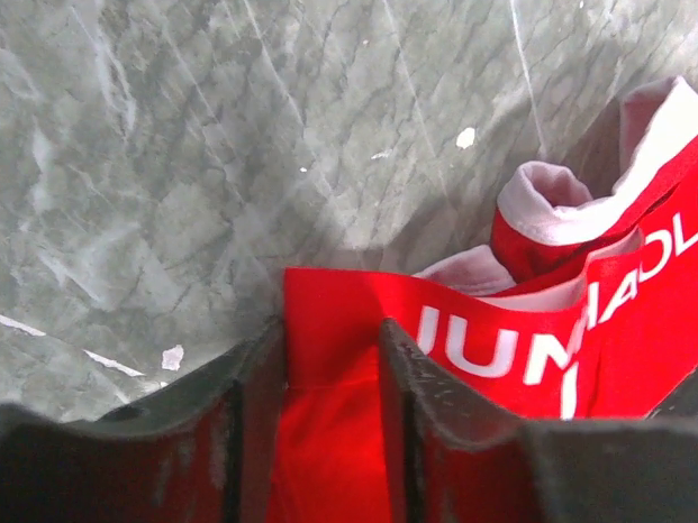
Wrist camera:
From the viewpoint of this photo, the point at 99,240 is 12.1 centimetres away.
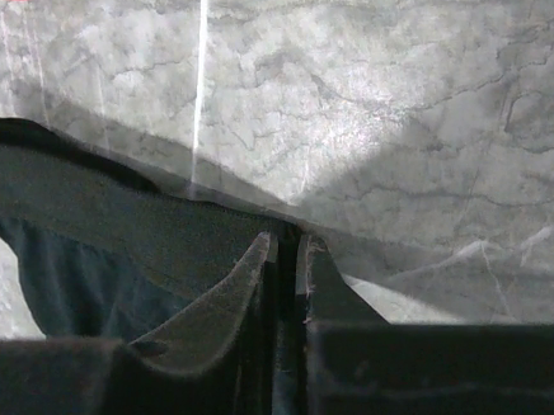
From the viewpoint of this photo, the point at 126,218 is 19.6 centimetres away.
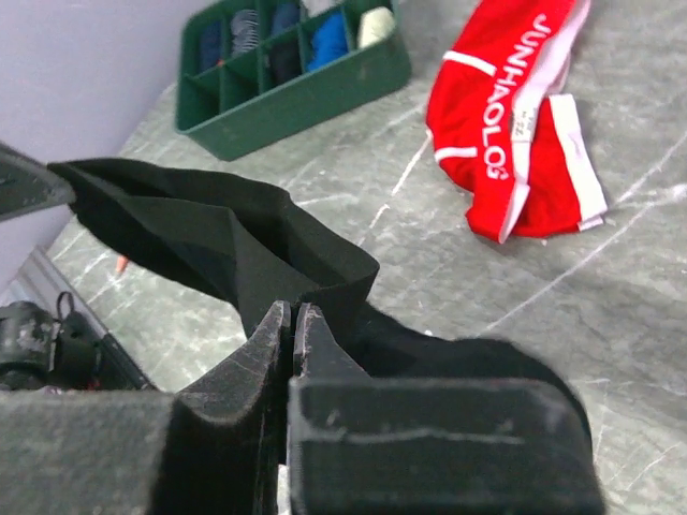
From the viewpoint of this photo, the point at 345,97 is 55.8 centimetres away.
